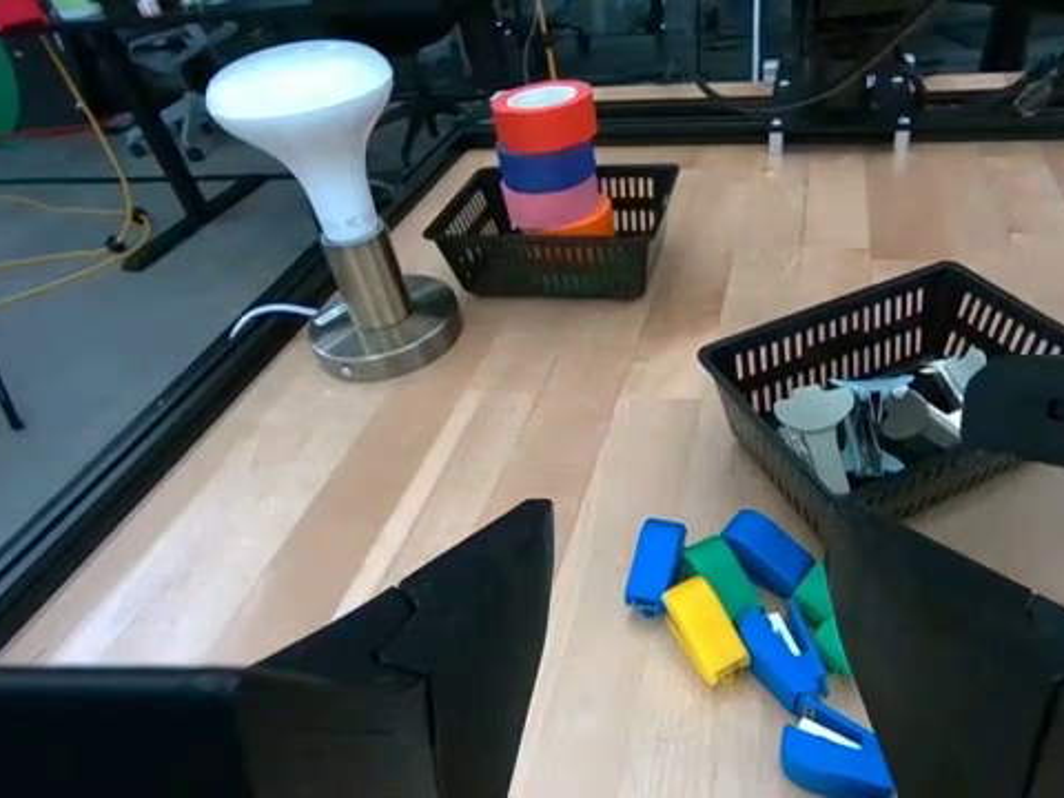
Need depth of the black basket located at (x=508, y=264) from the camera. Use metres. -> 0.484
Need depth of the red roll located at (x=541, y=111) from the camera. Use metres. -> 0.427
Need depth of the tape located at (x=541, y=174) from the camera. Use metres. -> 0.446
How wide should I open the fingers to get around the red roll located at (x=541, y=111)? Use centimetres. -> 6.1
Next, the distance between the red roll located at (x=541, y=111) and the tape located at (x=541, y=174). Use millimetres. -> 37
